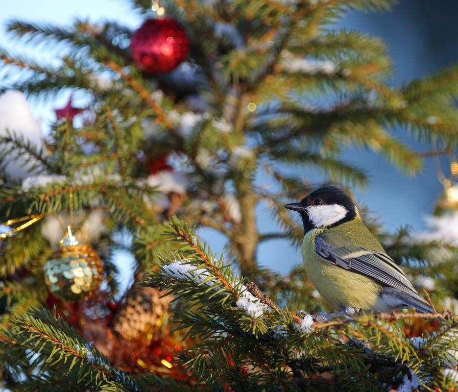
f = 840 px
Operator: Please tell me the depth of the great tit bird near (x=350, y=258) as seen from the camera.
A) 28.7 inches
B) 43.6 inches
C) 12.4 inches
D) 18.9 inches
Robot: A
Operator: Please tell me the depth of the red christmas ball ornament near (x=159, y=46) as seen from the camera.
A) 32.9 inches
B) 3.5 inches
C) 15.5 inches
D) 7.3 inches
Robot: A
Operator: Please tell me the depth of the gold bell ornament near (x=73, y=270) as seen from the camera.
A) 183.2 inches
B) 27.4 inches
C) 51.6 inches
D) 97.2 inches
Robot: B
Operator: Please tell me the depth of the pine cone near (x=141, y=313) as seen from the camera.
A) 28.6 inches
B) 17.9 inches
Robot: A
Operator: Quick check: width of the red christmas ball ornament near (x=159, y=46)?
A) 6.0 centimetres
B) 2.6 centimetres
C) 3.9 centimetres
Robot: A
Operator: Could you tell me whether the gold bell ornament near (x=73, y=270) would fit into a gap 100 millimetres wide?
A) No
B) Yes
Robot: B
